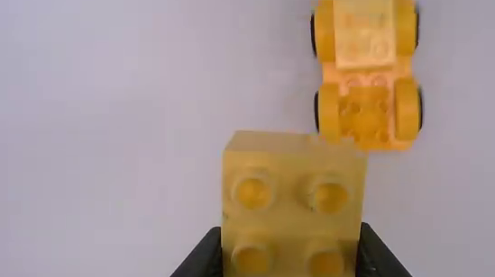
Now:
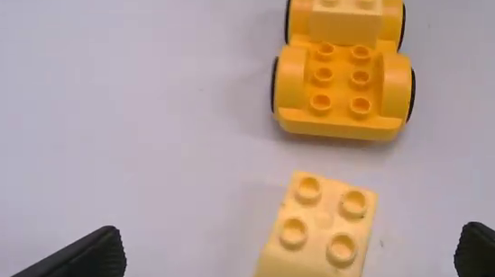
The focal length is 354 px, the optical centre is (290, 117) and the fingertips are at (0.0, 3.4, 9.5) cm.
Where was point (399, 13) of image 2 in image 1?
[413, 26]
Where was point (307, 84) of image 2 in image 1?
[342, 116]
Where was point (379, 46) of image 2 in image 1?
[395, 64]
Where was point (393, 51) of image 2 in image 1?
[407, 66]
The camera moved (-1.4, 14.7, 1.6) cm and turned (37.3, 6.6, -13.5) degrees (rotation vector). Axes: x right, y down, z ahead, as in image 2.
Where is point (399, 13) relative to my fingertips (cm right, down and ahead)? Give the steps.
In image 1: (413, 26)
Lens distortion: small
Without the rotation = (413, 26) rotated by (-37.3, -6.6, 13.5) degrees = (365, 293)
Shift in y = 293 - 13 = 280 px
Pixels from centre = 293 - 117 = 176 px
Depth = (focal length * move down - pixels from centre * move ahead) / shift = (354 * 14.7 - 176 * 1.6) / 280 = (5203.8 - 281.6) / 280 = 4922.2 / 280 = 17.6 cm
Right of the camera = (x - centre x) * depth / focal length = (399 - 290) * 17.6 / 354 = 5.4 cm
Down from the camera = (y - centre y) * depth / focal length = (13 - 117) * 17.6 / 354 = -5.2 cm
From the fingertips = (right, down, depth) - fingertips = (5.4, -5.2, 17.6) - (0.0, 3.4, 9.5) = (5.4, -8.6, 8.1) cm
Is that point where the fingertips would close? no
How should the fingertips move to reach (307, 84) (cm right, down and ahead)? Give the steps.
In image 1: (342, 116)
Lens distortion: small
Without the rotation = (342, 116) rotated by (-37.3, -6.6, 13.5) degrees = (274, 393)
Shift in y = 393 - 84 = 309 px
Pixels from centre = 393 - 117 = 276 px
Depth = (focal length * move down - pixels from centre * move ahead) / shift = (354 * 14.7 - 276 * 1.6) / 309 = (5203.8 - 441.6) / 309 = 4762.2 / 309 = 15.4 cm
Right of the camera = (x - centre x) * depth / focal length = (307 - 290) * 15.4 / 354 = 0.7 cm
Down from the camera = (y - centre y) * depth / focal length = (84 - 117) * 15.4 / 354 = -1.4 cm
From the fingertips = (right, down, depth) - fingertips = (0.7, -1.4, 15.4) - (0.0, 3.4, 9.5) = (0.7, -4.8, 5.9) cm
Is that point where the fingertips would close? no
